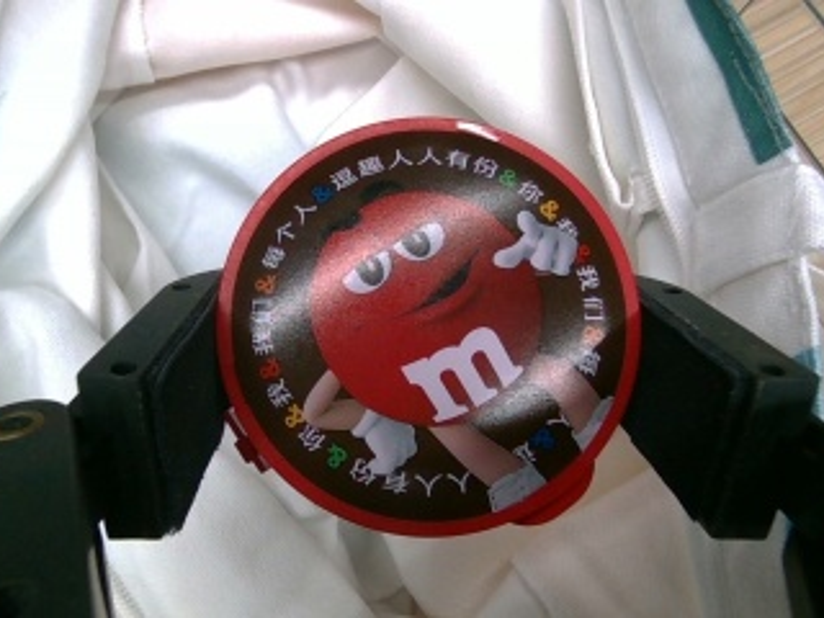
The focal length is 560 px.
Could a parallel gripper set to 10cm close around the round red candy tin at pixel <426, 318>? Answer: Yes.
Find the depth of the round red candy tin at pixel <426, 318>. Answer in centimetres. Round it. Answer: Depth: 8cm.
